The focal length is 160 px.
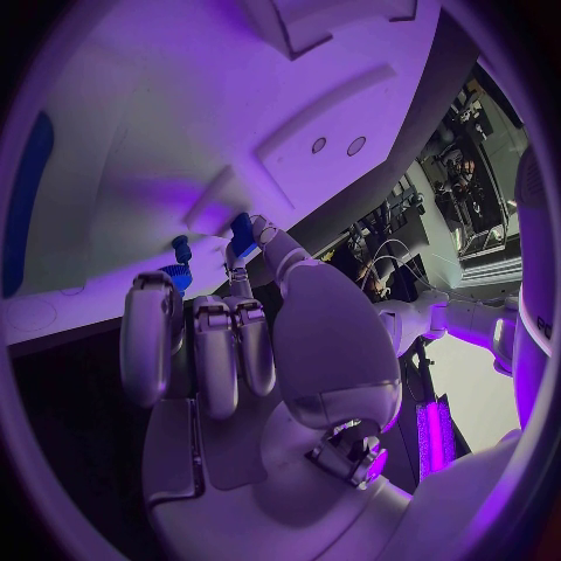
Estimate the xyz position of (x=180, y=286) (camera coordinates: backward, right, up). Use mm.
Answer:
(-158, -108, -6)

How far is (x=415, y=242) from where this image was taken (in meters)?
1.079

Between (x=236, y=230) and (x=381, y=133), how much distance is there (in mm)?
169

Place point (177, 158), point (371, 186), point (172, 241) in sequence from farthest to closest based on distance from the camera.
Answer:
1. point (371, 186)
2. point (172, 241)
3. point (177, 158)

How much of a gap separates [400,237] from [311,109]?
153.8 centimetres

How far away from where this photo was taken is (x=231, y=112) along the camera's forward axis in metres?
0.058

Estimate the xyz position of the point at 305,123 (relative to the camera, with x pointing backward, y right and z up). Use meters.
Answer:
(-0.078, 0.018, 0.078)

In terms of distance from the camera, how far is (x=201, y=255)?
0.166 m

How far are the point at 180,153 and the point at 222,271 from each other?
204 mm

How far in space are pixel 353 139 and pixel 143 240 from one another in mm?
181

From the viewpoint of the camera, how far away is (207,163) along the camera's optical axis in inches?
2.98

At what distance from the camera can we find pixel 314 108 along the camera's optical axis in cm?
7.3

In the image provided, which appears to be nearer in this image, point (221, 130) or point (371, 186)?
point (221, 130)

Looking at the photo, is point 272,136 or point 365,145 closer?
point 272,136

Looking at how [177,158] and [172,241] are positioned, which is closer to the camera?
[177,158]

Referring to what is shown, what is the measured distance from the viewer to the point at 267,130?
77 mm

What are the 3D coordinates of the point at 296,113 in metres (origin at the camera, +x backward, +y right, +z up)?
(-0.075, 0.012, 0.081)

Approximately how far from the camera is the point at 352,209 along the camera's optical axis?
0.370 meters

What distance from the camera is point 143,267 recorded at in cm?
11.3

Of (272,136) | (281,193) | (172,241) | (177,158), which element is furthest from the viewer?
(281,193)

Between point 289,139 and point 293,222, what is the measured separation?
0.479 feet

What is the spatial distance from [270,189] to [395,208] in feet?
5.127

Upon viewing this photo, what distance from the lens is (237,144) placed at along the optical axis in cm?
7.6
